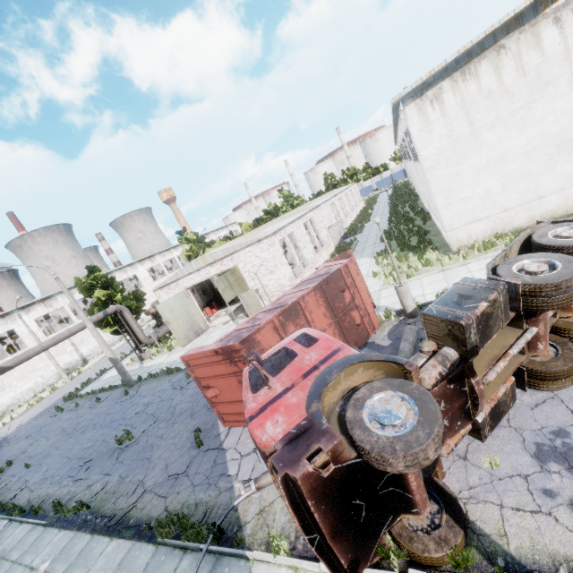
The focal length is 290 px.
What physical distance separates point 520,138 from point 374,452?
15.1 meters

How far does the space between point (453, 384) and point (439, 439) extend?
1.81 metres

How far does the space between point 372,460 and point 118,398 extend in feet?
64.9

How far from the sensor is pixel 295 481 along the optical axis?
143 inches

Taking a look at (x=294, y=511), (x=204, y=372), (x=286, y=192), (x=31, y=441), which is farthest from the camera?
(x=286, y=192)

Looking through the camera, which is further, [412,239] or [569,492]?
[412,239]

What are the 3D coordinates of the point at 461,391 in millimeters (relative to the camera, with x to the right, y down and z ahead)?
(3129, 1880, 5121)

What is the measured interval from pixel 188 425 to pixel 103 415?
918cm

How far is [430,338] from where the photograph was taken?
5.48 metres

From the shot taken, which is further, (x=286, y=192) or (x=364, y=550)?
(x=286, y=192)

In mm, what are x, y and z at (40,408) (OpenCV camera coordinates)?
(-22719, 11297, 26484)

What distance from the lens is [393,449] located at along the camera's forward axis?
3498 mm

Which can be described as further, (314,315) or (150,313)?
(150,313)

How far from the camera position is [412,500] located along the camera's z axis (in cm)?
455

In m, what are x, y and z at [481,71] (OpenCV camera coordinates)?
(8.11, -8.97, 11.94)

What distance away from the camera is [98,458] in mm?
12406

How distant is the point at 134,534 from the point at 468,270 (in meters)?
15.0

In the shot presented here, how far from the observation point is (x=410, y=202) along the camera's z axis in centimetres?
3625

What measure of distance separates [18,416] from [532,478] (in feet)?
128

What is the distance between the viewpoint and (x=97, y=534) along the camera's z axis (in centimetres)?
835

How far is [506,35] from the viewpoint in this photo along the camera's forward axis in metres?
11.3

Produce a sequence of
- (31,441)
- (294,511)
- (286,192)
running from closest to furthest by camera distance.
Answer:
(294,511) → (31,441) → (286,192)

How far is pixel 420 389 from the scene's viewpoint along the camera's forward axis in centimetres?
411
